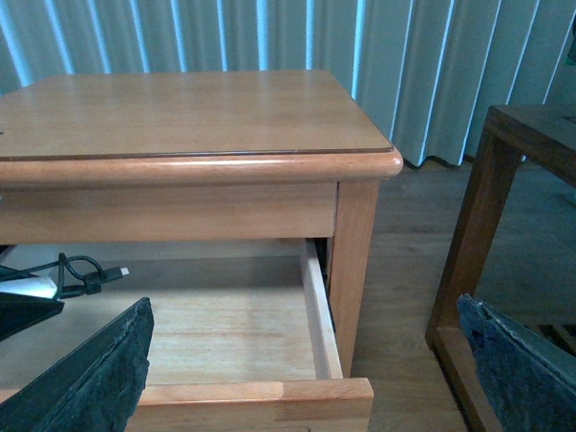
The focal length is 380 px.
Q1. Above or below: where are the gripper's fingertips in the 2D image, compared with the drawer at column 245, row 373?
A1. The gripper's fingertips appear above the drawer at column 245, row 373 in the 2D image.

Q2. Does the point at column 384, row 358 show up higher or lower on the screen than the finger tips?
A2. The point at column 384, row 358 is lower in the image.

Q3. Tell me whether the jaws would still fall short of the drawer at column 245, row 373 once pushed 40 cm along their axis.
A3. No.

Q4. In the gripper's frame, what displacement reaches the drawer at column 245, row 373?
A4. Move 1.3 in to the left, 9.6 in down and 6.7 in forward.

